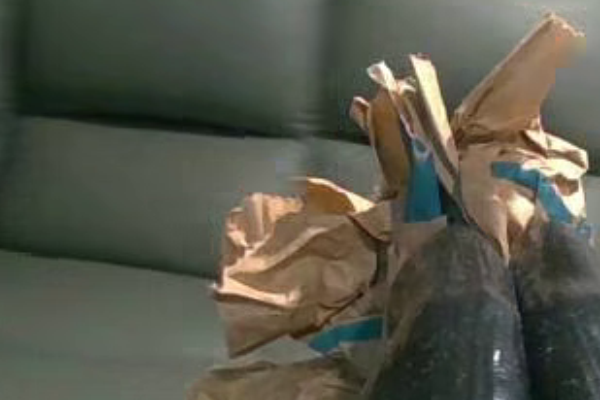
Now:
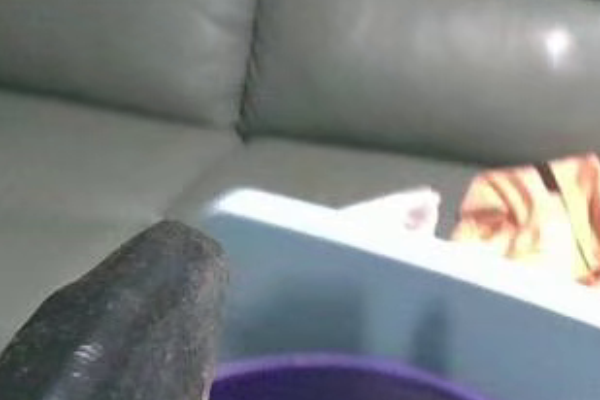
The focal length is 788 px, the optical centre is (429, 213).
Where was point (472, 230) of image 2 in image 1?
hidden
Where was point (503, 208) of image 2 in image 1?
hidden
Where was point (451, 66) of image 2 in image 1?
hidden
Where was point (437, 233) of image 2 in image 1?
hidden
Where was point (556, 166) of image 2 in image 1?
hidden
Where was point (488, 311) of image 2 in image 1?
hidden
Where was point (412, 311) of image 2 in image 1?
hidden
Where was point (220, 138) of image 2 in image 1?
hidden
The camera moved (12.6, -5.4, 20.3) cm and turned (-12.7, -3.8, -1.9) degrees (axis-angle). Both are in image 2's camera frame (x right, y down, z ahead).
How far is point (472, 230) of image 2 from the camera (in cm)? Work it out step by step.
Match in image 1: hidden, so can't triangulate
Depth by eye ≈ 83.7 cm
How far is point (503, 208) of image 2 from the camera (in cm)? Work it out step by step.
Match in image 1: hidden, so can't triangulate
Depth by eye ≈ 85.1 cm
